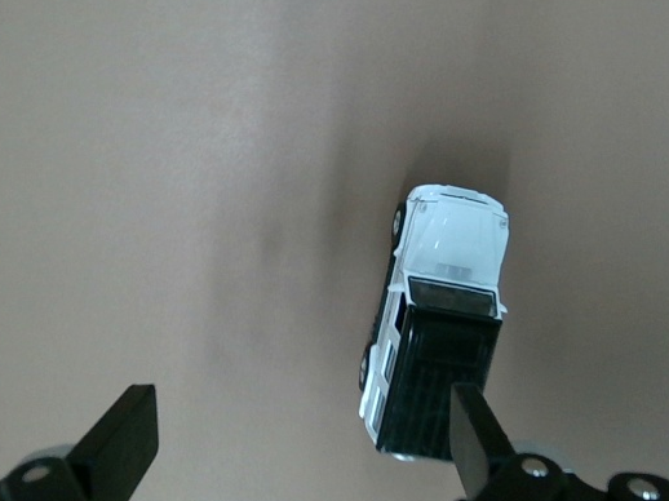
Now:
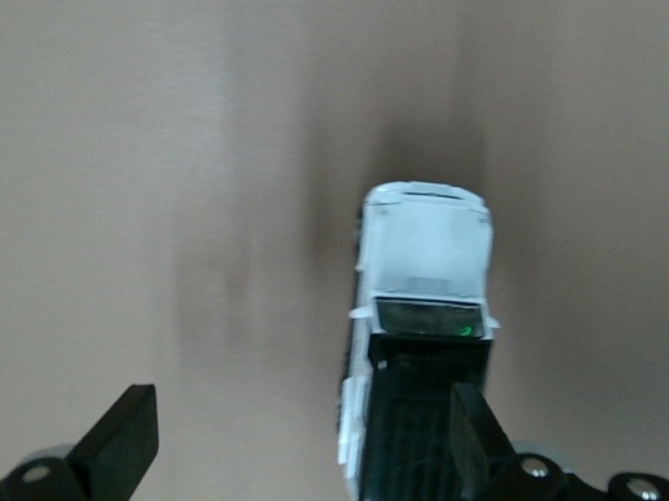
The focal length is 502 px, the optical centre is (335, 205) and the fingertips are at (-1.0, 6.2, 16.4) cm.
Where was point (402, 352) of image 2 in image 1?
[427, 323]
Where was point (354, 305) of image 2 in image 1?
[388, 282]
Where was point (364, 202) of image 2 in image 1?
[407, 198]
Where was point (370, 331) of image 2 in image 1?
[401, 303]
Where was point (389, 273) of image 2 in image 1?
[422, 258]
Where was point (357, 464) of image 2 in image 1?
[377, 414]
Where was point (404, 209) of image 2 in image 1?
[439, 207]
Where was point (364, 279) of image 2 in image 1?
[400, 261]
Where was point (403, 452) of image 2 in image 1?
[420, 404]
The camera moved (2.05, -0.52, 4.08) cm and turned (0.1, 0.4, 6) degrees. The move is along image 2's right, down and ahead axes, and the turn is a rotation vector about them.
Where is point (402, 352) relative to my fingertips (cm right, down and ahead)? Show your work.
Same point in image 1: (427, 323)
Lens distortion: small
Corrected for the turn = (427, 323) rotated by (-0.1, -0.4, -6) degrees = (435, 314)
Shift in y = 314 - 352 = -38 px
Pixels from centre = 314 - 205 = 109 px
Depth = (focal length · move down - pixels from centre · move ahead) / shift = (502 · (-0.52) - 109 · 4.08) / (-38) = (-261.04 - 444.72) / (-38) = -705.76 / (-38) = 18.6 cm
Right of the camera = (x - centre x) · depth / focal length = (402 - 335) · 18.6 / 502 = 2.5 cm
Down from the camera = (y - centre y) · depth / focal length = (352 - 205) · 18.6 / 502 = 5.4 cm
From the fingertips = (right, down, depth) - fingertips = (2.5, 5.4, 18.6) - (-1.0, 6.2, 16.4) = (3.5, -0.8, 2.2) cm
Between the fingers? no
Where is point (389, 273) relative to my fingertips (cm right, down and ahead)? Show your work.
Same point in image 1: (422, 258)
Lens distortion: small
Corrected for the turn = (422, 258) rotated by (-0.1, -0.4, -6) degrees = (424, 250)
Shift in x = 424 - 389 = 35 px
Pixels from centre = 424 - 335 = 89 px
Depth = (focal length · move right - pixels from centre · move ahead) / shift = (502 · 2.05 - 89 · 4.08) / 35 = (1029.1 - 363.12) / 35 = 665.98 / 35 = 19.0 cm
Right of the camera = (x - centre x) · depth / focal length = (389 - 335) · 19.0 / 502 = 2.0 cm
Down from the camera = (y - centre y) · depth / focal length = (273 - 205) · 19.0 / 502 = 2.6 cm
From the fingertips = (right, down, depth) - fingertips = (2.0, 2.6, 19.0) - (-1.0, 6.2, 16.4) = (3.0, -3.6, 2.6) cm
Between the fingers? no
